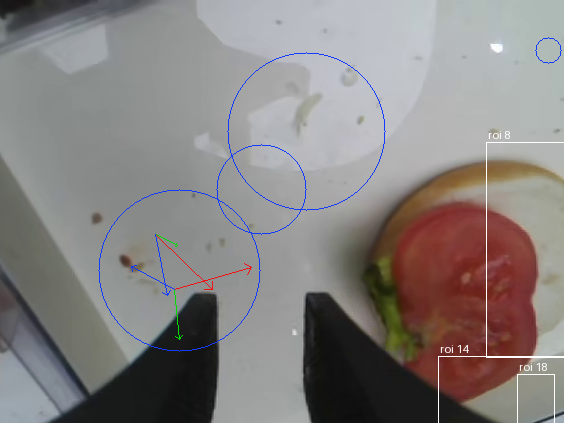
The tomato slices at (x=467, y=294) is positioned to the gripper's right.
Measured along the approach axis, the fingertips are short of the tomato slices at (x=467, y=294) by 0.06m.
